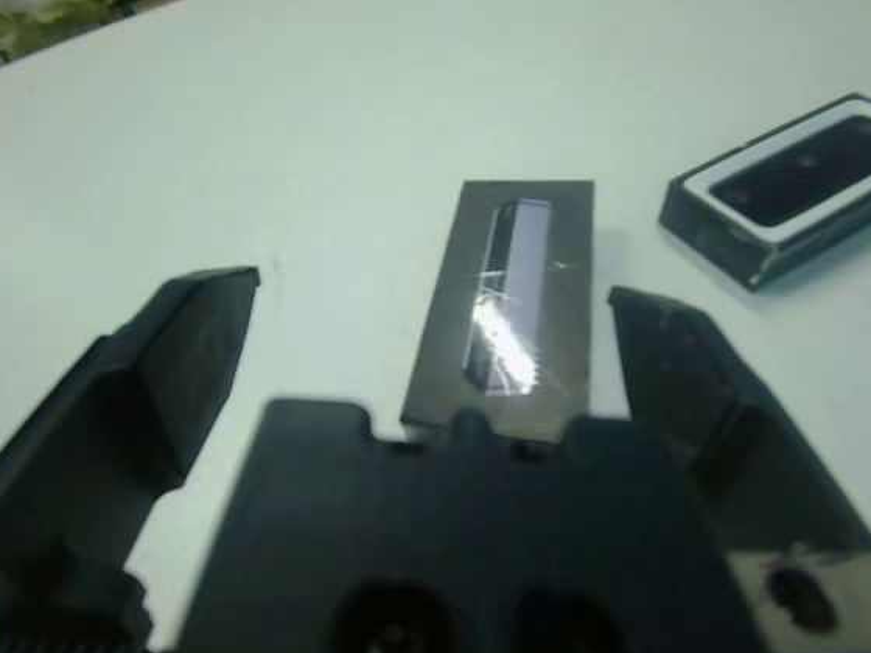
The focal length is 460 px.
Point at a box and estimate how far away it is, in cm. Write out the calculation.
Position in the image: (503, 349)
Opposite edges: (429, 309), (589, 313)
Apparent size = √((589 - 429)² + (313 - 309)²) = 160 px
Physical size ≈ 5.2 cm
Distance from the camera = focal length · physical size / apparent size = 460 · 5.2 / 160 = 14.9 cm
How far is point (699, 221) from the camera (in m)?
0.18
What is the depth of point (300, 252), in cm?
22.1
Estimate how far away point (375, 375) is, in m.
0.17
